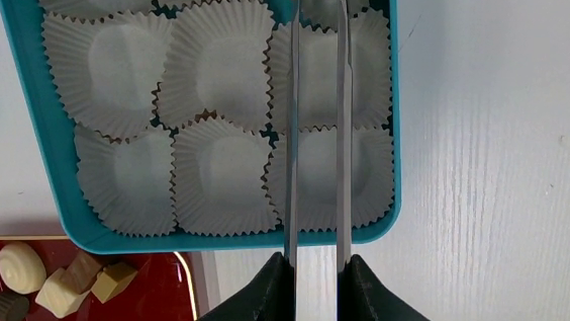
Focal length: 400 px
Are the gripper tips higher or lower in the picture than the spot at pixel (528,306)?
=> higher
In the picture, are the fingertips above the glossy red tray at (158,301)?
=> yes
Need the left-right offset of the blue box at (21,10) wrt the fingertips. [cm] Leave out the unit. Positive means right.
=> -14.6
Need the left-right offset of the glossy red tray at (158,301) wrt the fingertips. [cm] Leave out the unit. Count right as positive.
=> -11.9
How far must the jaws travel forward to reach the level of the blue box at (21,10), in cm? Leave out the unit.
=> 11.7
